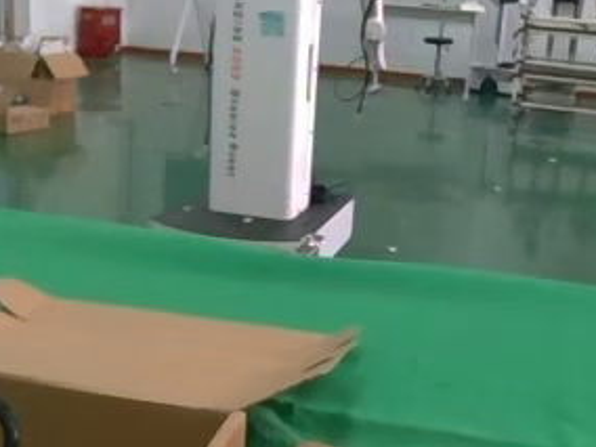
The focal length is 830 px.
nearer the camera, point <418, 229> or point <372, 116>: Point <418, 229>.
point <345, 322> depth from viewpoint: 2.3 feet.
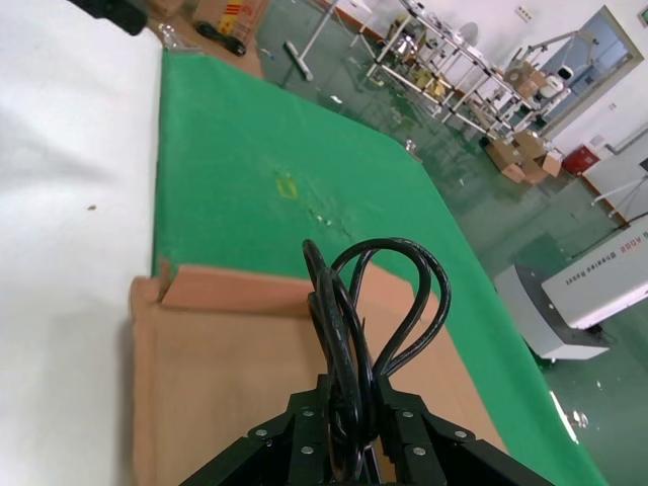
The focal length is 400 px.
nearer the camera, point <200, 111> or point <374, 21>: Point <200, 111>.
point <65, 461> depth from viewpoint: 0.8 feet.
